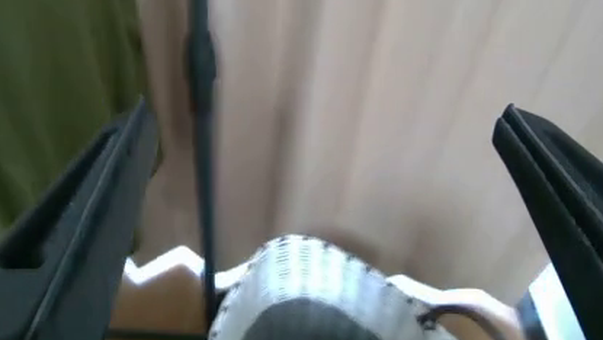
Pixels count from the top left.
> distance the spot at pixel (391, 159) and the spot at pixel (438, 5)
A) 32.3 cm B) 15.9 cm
A
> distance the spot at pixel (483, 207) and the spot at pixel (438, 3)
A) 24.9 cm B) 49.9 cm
B
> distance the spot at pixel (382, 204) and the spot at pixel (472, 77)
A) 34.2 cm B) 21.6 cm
A
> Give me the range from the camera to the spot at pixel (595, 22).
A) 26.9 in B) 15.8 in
A
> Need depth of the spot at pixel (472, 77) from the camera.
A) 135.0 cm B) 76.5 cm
B
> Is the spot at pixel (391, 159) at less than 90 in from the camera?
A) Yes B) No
A
